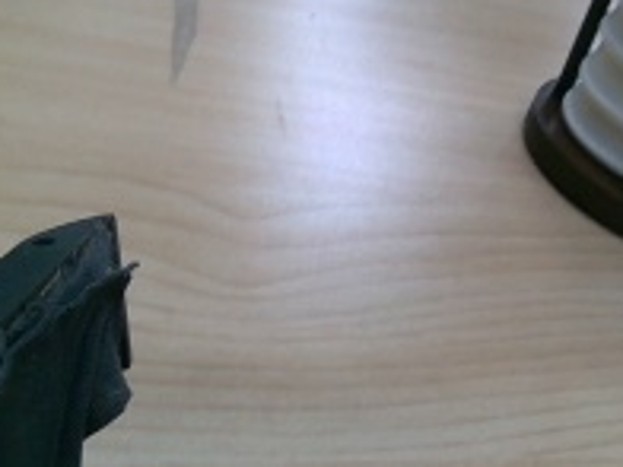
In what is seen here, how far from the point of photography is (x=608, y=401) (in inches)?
6.55

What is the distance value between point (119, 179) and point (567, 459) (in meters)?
0.133

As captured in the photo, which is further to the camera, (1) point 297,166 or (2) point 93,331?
(1) point 297,166

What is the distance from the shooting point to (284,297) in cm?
17.0

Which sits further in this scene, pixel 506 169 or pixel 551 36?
pixel 551 36

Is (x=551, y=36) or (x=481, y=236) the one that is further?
(x=551, y=36)

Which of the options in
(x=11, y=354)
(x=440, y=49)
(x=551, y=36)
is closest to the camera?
(x=11, y=354)

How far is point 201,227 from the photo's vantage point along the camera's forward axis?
183 mm

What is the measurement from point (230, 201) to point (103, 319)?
0.344 ft

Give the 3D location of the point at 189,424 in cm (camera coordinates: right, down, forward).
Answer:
(-2.4, 3.8, 13.9)

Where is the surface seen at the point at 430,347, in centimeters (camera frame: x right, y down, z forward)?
(2.9, 2.8, 16.8)

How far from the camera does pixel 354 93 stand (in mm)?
255

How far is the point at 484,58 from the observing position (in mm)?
304

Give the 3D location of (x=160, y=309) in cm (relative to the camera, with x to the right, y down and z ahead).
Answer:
(-3.4, 1.7, 15.9)

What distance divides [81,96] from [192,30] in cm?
6.4

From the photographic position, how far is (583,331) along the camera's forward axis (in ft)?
0.602

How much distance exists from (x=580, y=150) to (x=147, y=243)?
14.7 cm

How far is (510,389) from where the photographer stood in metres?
0.163

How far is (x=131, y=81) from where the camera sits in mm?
227

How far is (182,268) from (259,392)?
4.0cm

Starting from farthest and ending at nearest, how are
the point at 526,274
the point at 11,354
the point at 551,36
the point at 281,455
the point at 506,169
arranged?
the point at 551,36
the point at 506,169
the point at 526,274
the point at 281,455
the point at 11,354

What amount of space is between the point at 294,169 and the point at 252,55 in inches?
2.73

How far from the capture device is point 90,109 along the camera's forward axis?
0.690ft
